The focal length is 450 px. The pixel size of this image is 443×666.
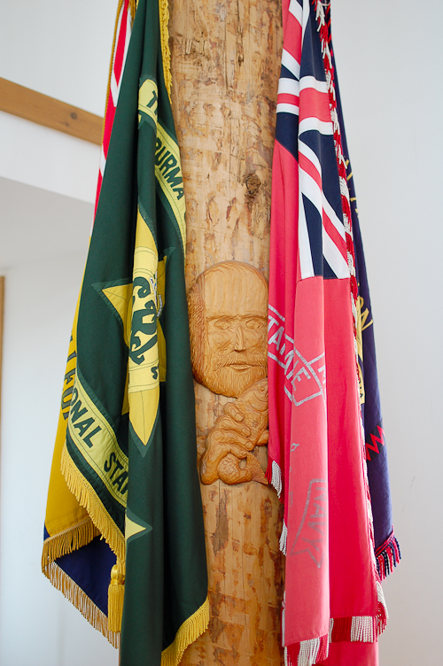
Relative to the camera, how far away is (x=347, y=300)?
761 mm

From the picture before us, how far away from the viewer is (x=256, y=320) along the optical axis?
0.79 m

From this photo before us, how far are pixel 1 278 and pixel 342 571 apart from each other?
2540 millimetres

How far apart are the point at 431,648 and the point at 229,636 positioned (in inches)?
41.3

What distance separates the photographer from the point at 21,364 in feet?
8.20

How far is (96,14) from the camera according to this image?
5.90 ft

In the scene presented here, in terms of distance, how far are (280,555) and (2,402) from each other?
2.29 m

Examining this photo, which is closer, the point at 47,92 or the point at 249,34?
the point at 249,34

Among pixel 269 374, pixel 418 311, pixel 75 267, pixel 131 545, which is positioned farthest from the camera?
pixel 75 267

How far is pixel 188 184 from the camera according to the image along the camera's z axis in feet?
2.64

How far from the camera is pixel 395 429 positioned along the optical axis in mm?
1506

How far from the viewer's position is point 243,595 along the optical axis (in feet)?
2.35

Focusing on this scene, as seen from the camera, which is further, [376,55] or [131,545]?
[376,55]

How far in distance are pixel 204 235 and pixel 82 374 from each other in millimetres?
317

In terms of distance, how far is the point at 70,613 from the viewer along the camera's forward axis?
7.22 feet

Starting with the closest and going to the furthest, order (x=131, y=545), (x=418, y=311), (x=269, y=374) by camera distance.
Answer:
(x=131, y=545) < (x=269, y=374) < (x=418, y=311)

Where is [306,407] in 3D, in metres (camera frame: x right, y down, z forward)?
(0.13, 0.11, 0.68)

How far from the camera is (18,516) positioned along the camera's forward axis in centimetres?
239

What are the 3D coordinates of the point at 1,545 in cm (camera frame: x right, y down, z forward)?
(-123, 118, 249)

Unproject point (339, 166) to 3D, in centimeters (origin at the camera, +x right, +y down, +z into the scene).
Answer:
(23, -32, 87)

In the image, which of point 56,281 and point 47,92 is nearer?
point 47,92

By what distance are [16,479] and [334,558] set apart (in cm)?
220

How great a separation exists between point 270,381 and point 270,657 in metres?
0.44
